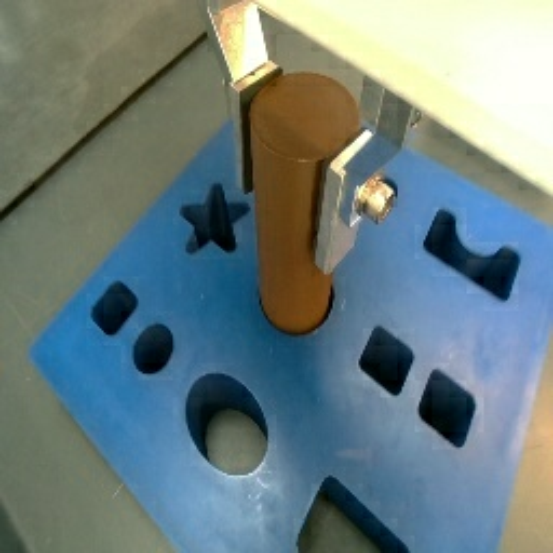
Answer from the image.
(1) how far away is the surface at (463, 245) from the surface at (176, 523)
I need it in cm. Digits only.
Solution: 19.4
(2) Which one is less deep in the scene, the surface at (476, 463) or the surface at (497, 221)?
Solution: surface at (476, 463)
(3) What's the 3D distance the surface at (497, 221) to the surface at (173, 275)? I need it in cm. Digits only.
Solution: 20.1
(4) Compare the surface at (173, 275) with the surface at (176, 523): which one is closer to the camera?
Solution: surface at (176, 523)
(5) between the surface at (450, 119) and the surface at (463, 245) which is further from camera
Solution: surface at (463, 245)
(6) Work out how far the surface at (122, 212) is from the camera's viewpoint. I need it in cm. Digits only.
Solution: 29.3
